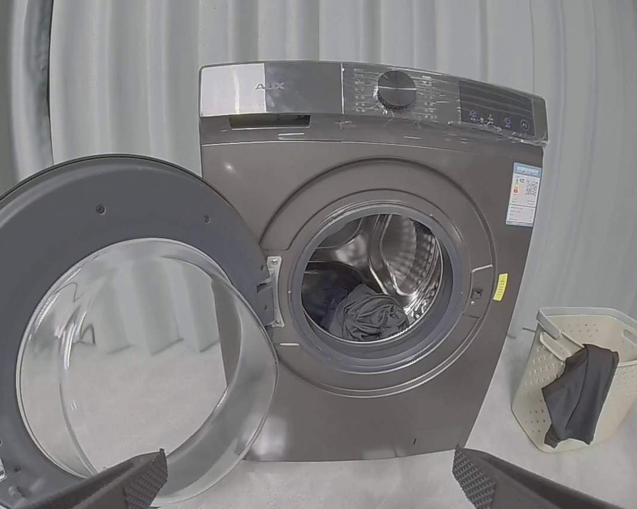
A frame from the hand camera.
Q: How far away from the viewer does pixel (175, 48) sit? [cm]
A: 84.7
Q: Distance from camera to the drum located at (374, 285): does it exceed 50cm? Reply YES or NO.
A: YES
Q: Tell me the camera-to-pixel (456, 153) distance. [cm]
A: 47.5
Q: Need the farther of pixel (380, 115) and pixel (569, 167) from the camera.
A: pixel (569, 167)
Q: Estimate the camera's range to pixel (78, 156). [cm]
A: 88.4
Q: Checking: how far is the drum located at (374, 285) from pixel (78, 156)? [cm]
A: 108.3
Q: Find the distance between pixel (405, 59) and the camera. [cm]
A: 93.1
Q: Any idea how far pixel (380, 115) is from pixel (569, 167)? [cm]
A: 119.9
